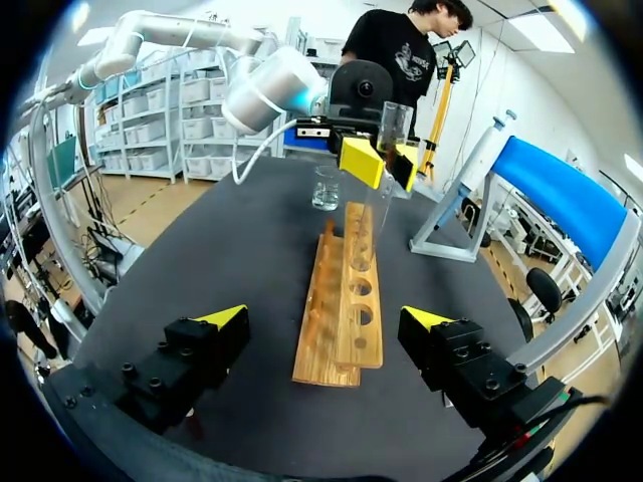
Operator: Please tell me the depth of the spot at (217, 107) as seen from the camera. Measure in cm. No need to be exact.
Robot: 199 cm
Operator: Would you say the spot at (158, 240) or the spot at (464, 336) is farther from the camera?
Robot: The spot at (158, 240)
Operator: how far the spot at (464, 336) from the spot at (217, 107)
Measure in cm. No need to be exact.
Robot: 284 cm
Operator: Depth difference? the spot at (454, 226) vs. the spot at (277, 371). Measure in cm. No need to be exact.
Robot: 32 cm
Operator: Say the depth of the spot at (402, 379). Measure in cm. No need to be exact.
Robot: 19 cm
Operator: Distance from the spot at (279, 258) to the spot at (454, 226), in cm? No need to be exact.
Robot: 46 cm
